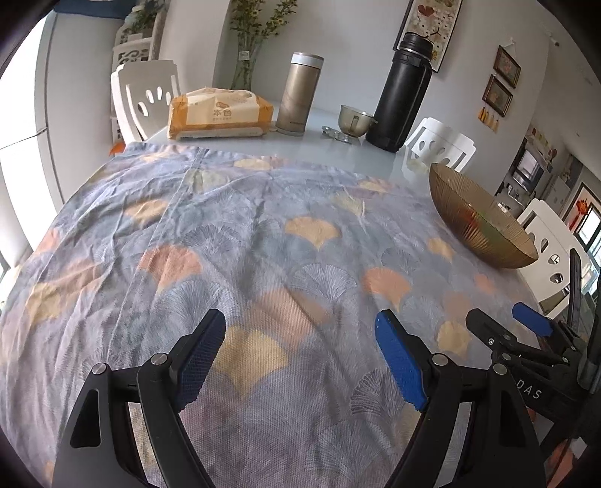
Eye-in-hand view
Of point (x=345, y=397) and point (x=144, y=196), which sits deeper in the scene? point (x=144, y=196)
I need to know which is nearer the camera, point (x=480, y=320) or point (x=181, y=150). point (x=480, y=320)
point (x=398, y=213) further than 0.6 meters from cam nope
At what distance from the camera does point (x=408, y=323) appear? about 0.176 meters
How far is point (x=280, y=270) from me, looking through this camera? about 0.185 meters
